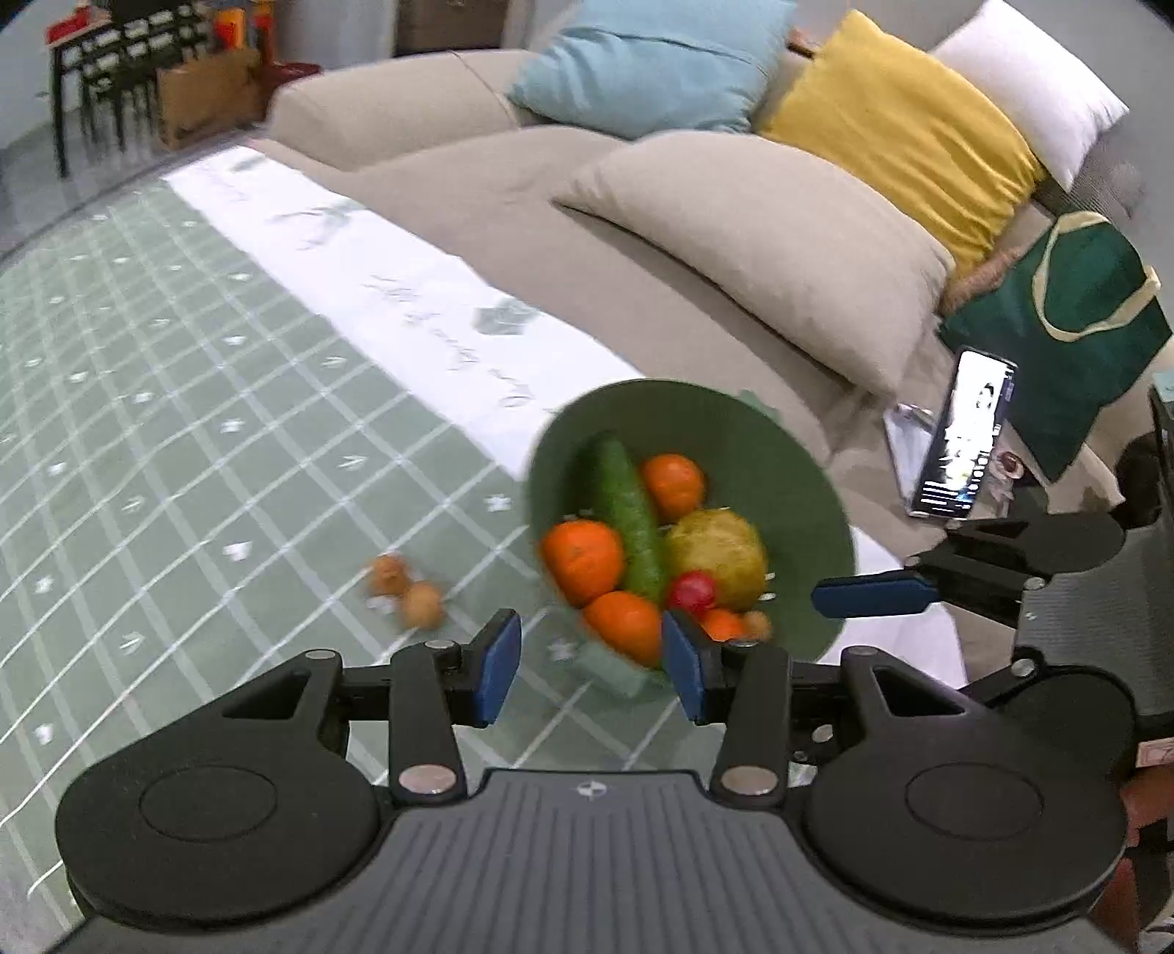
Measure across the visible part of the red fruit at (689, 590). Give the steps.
Real size ≈ 2.6 cm
Endpoints: (671, 583), (715, 600)
Size in the image = √((715 − 671)² + (600 − 583)²) = 47 px
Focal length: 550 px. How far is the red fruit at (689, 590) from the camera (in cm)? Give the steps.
Distance from the camera = focal length × real size ÷ size in the image = 550 × 2.6 ÷ 47 = 30.4 cm
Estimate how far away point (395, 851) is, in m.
0.05
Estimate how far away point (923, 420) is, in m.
0.47
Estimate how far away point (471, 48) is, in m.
2.48
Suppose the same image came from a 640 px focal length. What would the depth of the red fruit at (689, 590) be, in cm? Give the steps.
Distance from the camera = focal length × real size ÷ size in the image = 640 × 2.6 ÷ 47 = 35.4 cm
